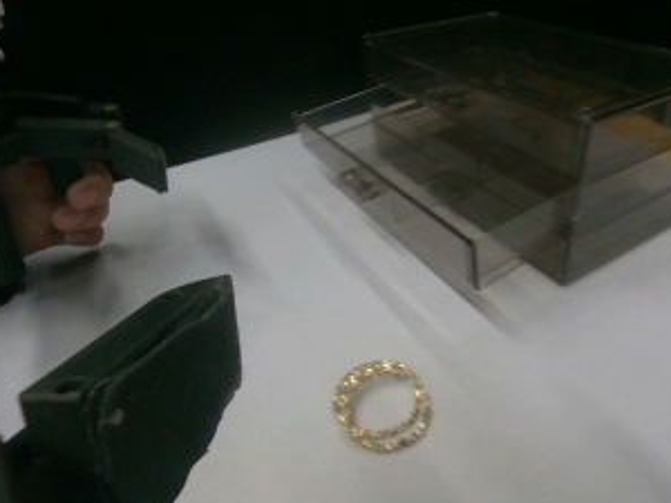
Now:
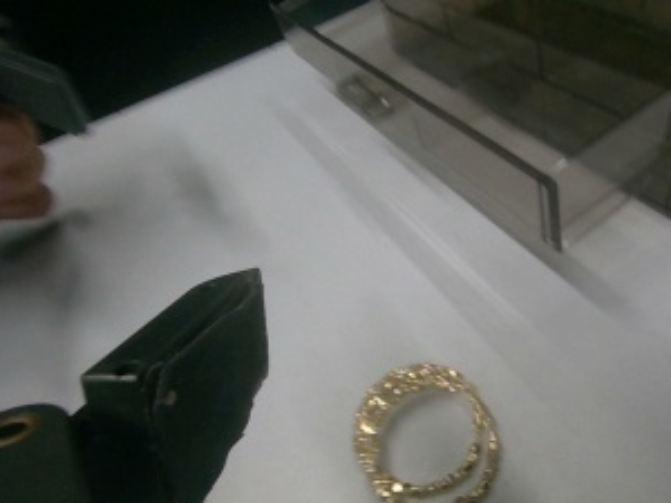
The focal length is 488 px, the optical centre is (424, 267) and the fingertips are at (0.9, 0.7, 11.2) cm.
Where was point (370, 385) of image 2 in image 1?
[346, 372]
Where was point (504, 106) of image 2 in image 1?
[453, 200]
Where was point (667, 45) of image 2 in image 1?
[555, 174]
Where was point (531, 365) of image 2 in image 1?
[455, 365]
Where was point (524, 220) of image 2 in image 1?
[457, 270]
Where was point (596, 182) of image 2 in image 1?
[503, 250]
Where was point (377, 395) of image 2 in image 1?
[351, 376]
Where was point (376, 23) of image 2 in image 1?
[368, 133]
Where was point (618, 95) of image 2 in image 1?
[522, 199]
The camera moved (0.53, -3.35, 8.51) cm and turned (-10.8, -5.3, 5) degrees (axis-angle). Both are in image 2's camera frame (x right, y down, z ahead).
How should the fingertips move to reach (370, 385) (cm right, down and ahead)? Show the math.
Match in image 1: (346, 372)
Lens distortion: small
With the camera's turn undone = (346, 372) rotated by (10.8, 5.3, -5) degrees = (398, 282)
Disparity in y = 282 - 385 = -103 px
Pixels from centre = 282 - 267 = 15 px
Depth = (focal length · move down - pixels from centre · move ahead) / disparity = (488 · (-3.35) - 15 · 8.51) / (-103) = (-1634.8 - 127.65) / (-103) = -1762.45 / (-103) = 17.1 cm
Right of the camera = (x - centre x) · depth / focal length = (370 - 424) · 17.1 / 488 = -1.9 cm
Down from the camera = (y - centre y) · depth / focal length = (385 - 267) · 17.1 / 488 = 4.1 cm
From the fingertips = (right, down, depth) - fingertips = (-1.9, 4.1, 17.1) - (0.9, 0.7, 11.2) = (-2.8, 3.4, 5.9) cm
If I closed now, would that point be between the fingertips? no
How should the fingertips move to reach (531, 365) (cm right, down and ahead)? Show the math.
Match in image 1: (455, 365)
Lens distortion: small
With the camera's turn undone = (455, 365) rotated by (10.8, 5.3, -5) degrees = (504, 267)
Disparity in y = 267 - 365 = -98 px
Pixels from centre = 267 - 267 = 0 px
Depth = (focal length · move down - pixels from centre · move ahead) / disparity = (488 · (-3.35) - 0 · 8.51) / (-98) = (-1634.8 - 0) / (-98) = -1634.8 / (-98) = 16.7 cm
Right of the camera = (x - centre x) · depth / focal length = (531 - 424) · 16.7 / 488 = 3.7 cm
Down from the camera = (y - centre y) · depth / focal length = (365 - 267) · 16.7 / 488 = 3.4 cm
From the fingertips = (right, down, depth) - fingertips = (3.7, 3.4, 16.7) - (0.9, 0.7, 11.2) = (2.8, 2.7, 5.5) cm
If I closed now, would that point be between the fingertips? no
